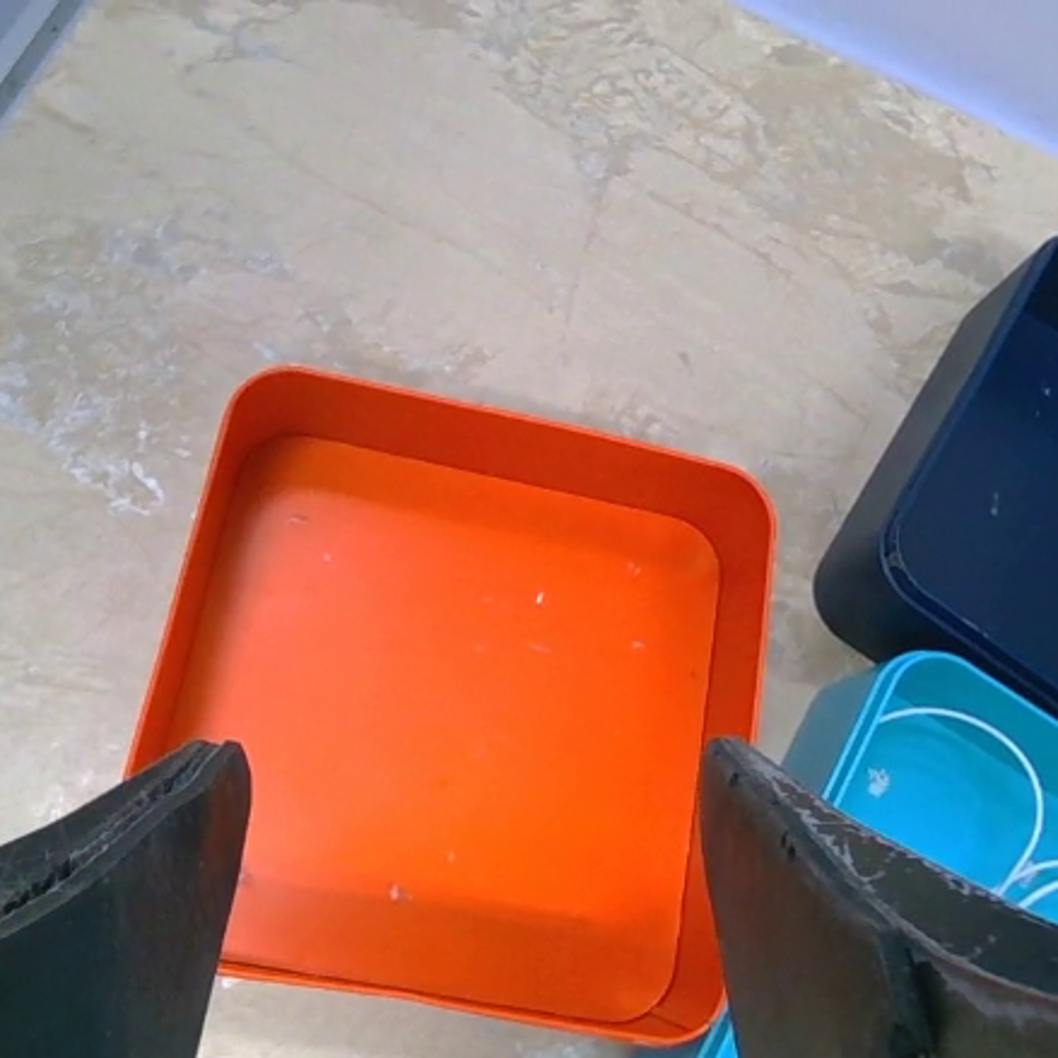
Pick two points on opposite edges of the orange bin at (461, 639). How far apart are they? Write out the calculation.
Actual size ≈ 19.5 cm
Edges: (407, 996), (504, 414)
Apparent size = √((504 − 407)² + (996 − 414)²) = 590 px
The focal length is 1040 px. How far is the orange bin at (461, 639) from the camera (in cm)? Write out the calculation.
Depth = focal length × actual size ÷ apparent size = 1040 × 19.5 ÷ 590 = 34.4 cm
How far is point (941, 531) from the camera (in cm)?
42.0
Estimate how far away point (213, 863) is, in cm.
13.2
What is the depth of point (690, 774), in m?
0.375
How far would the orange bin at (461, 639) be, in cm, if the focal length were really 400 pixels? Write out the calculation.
Depth = focal length × actual size ÷ apparent size = 400 × 19.5 ÷ 590 = 13.2 cm
